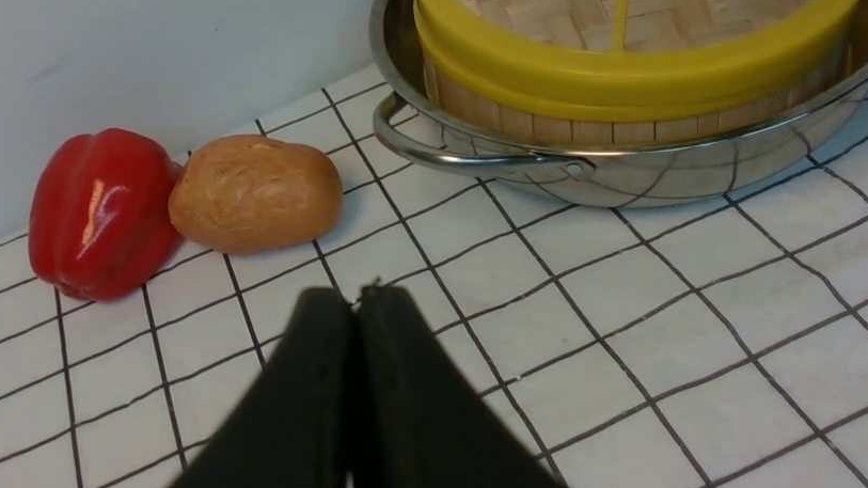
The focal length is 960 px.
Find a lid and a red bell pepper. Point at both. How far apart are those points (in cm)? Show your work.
Lid: pixel (615, 13), depth ≈ 45.6 cm
Red bell pepper: pixel (103, 234), depth ≈ 50.4 cm
Difference in the image plane ≈ 27.6 cm
Depth difference = 50.4 - 45.6 = 4.8 cm
Total distance = √(difference in the image plane² + depth difference²) = √(27.6² + 4.8²) = 28.0 cm
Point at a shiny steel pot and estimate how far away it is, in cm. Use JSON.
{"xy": [649, 175], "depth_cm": 43.9}
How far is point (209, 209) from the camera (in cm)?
49.8
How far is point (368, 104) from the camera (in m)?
0.602
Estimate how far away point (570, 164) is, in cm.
43.5
